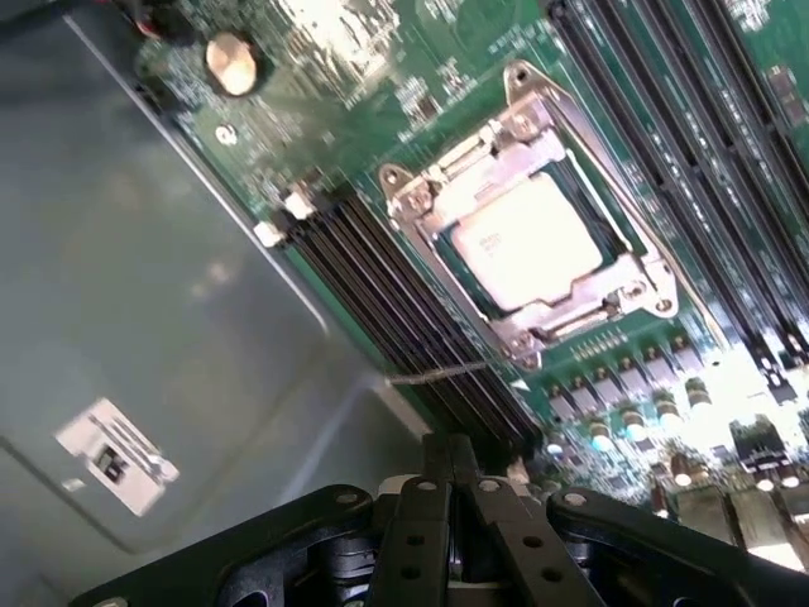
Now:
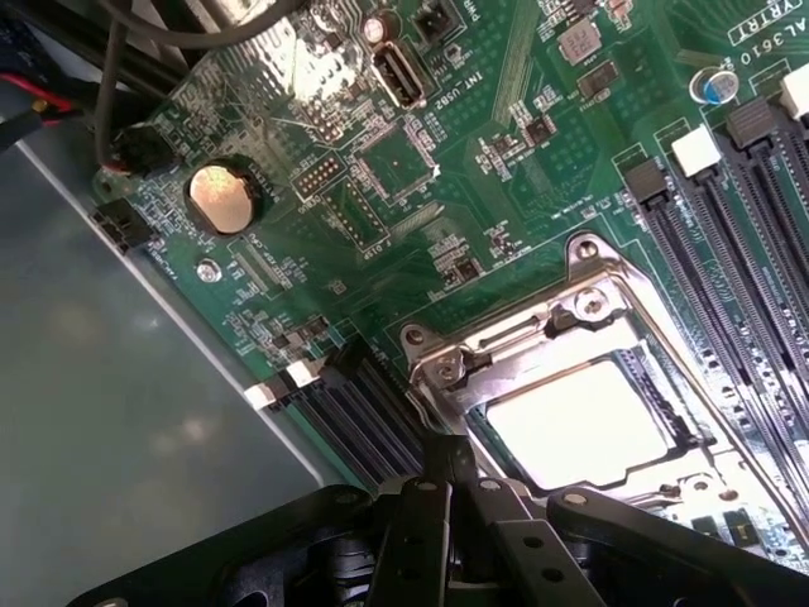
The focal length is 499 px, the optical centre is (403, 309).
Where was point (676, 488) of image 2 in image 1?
[616, 301]
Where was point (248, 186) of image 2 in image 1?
[251, 49]
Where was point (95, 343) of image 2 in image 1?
[137, 181]
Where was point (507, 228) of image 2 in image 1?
[456, 65]
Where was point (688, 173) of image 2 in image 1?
out of view
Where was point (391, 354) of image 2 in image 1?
[373, 196]
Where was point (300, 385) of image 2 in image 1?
[298, 218]
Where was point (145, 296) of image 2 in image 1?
[177, 157]
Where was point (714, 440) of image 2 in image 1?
[645, 251]
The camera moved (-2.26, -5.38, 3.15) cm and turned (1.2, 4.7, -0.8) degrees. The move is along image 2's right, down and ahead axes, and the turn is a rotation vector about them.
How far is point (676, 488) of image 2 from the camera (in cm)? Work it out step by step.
In image 1: (616, 301)
Lens distortion: small
With the camera's turn undone = (616, 301) rotated by (-1.2, -4.7, 0.8) degrees = (569, 314)
Parallax in y = 314 - 488 = -174 px
Pixels from centre = 314 - 309 = 5 px
Depth = (focal length * move down - pixels from centre * move ahead) / parallax = (499 * (-5.38) - 5 * 3.15) / (-174) = (-2684.62 - 15.75) / (-174) = -2700.37 / (-174) = 15.5 cm
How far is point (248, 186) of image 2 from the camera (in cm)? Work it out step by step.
In image 1: (251, 49)
Lens distortion: small
With the camera's turn undone = (251, 49) rotated by (-1.2, -4.7, 0.8) degrees = (211, 53)
Parallax in y = 53 - 186 = -133 px
Pixels from centre = 53 - 309 = -256 px
Depth = (focal length * move down - pixels from centre * move ahead) / parallax = (499 * (-5.38) - (-256) * 3.15) / (-133) = (-2684.62 - (-806.4)) / (-133) = -1878.22 / (-133) = 14.1 cm
